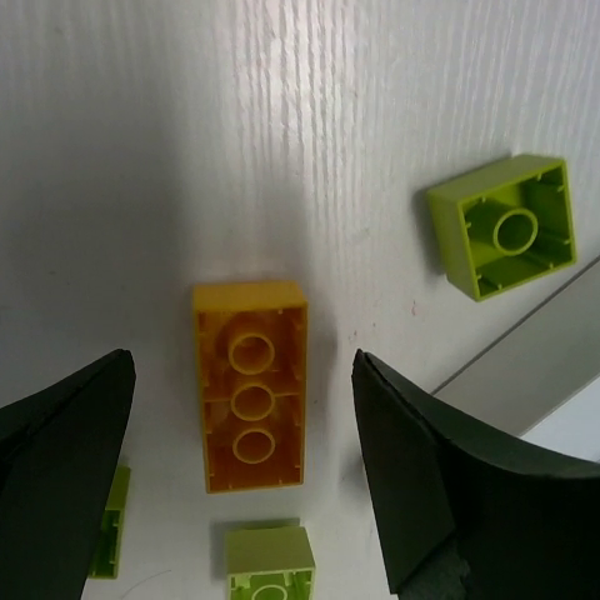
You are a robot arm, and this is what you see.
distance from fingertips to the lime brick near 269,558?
79 millimeters.

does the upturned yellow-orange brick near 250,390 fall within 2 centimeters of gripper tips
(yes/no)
Yes.

